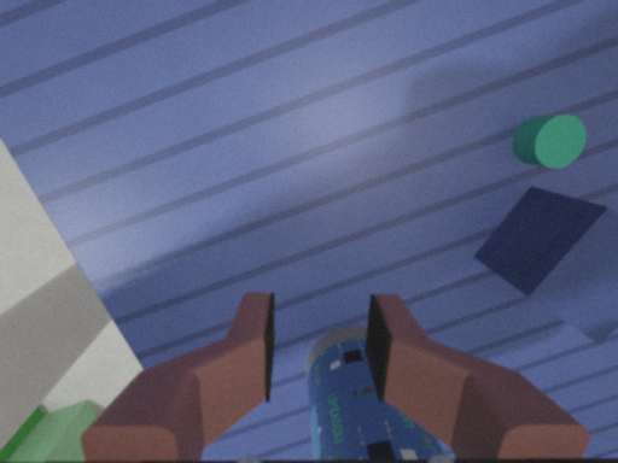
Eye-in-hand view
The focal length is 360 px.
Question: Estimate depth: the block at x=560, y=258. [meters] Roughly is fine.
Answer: 0.18 m

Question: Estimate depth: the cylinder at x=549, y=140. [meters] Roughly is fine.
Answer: 0.19 m

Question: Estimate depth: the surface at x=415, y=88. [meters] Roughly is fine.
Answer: 0.20 m

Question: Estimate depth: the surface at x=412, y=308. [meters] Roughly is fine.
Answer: 0.24 m

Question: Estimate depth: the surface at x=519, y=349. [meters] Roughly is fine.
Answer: 0.26 m

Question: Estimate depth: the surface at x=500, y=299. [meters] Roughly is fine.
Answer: 0.25 m

